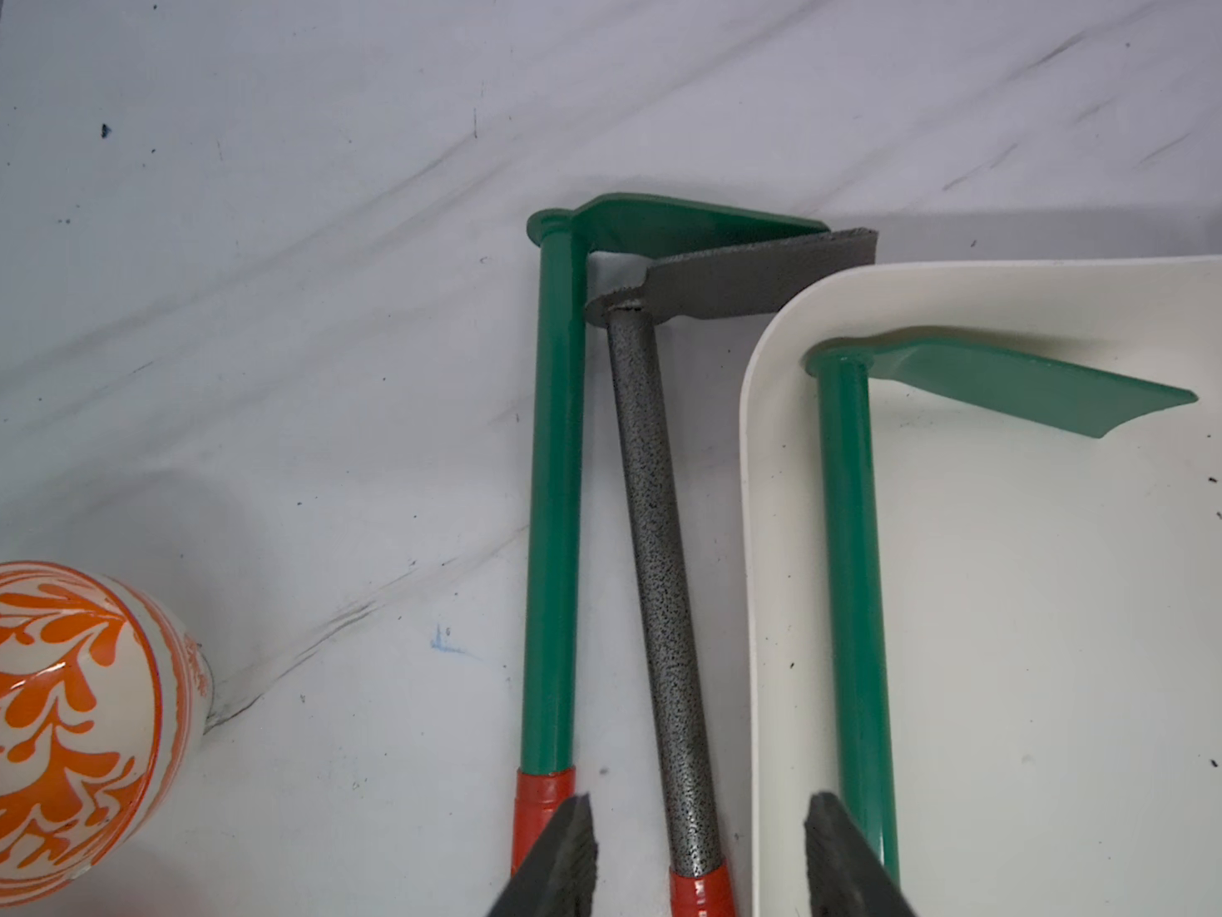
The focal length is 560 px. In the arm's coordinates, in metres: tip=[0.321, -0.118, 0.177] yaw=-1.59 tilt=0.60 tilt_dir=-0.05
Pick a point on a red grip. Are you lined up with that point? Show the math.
Red grip: at (704, 896)
Going straight down, the gripper lands at: (667, 677)
Offset right in the image ~ 0.015 m
Offset up in the image ~ -0.082 m
Image right, in the arm's axes = (cos(yaw), sin(yaw)) = (cos(-1.59), sin(-1.59)) = (-0.019, -1.000)
Image up, in the arm's axes = (-sin(yaw), cos(yaw)) = (1.000, -0.019)
Move = offset right * image right + offset up * image up = 0.015 * (-0.019, -1.000) + (-0.082) * (1.000, -0.019) = (-0.082, -0.013) m
New position = tip + move = (0.321, -0.118) + (-0.082, -0.013) = (0.239, -0.131) m
Length of the move = sqrt((-0.082)**2 + (-0.013)**2) = 0.083 m
Lined up (within 0.02 m)? 0.083 >= 0.02, so no
